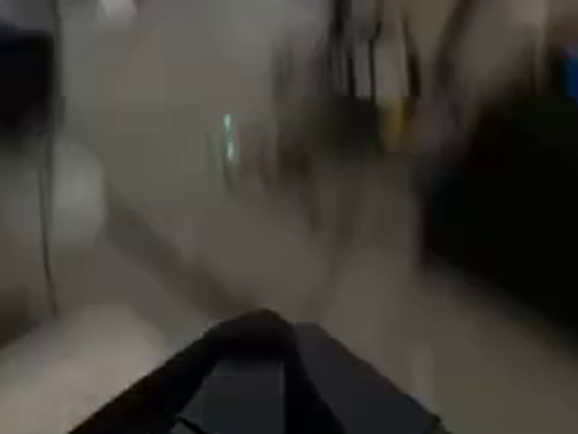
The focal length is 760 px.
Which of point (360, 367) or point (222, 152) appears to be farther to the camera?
point (222, 152)

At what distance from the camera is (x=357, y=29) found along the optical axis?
2606 millimetres

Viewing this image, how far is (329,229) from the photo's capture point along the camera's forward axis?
88.24 inches

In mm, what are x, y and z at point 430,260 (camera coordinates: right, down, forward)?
(390, 122, 2191)

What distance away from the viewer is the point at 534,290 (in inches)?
81.17

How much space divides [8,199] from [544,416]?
57.64 inches

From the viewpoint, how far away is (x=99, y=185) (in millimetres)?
2117

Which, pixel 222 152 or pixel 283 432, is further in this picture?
pixel 222 152

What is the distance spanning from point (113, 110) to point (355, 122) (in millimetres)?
867

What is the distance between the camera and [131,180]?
216.3 cm

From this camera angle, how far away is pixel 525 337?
2.122 meters

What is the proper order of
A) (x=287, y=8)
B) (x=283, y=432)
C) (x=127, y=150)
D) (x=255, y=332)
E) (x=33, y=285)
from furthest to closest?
(x=287, y=8)
(x=127, y=150)
(x=33, y=285)
(x=255, y=332)
(x=283, y=432)

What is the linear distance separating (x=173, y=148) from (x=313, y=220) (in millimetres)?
493

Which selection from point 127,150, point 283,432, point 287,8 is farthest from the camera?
point 287,8

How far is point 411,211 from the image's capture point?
243.0 centimetres

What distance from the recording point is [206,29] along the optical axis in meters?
3.041

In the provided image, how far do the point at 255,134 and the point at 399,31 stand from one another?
1.930 feet

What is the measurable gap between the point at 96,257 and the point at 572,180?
1169 mm

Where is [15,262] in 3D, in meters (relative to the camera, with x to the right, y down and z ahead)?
(-0.669, 0.110, 1.783)

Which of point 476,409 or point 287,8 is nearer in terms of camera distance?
point 476,409

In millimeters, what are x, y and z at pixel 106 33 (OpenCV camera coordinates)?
(-709, -704, 2855)

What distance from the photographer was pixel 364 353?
1894mm

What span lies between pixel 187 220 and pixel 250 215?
0.192 meters
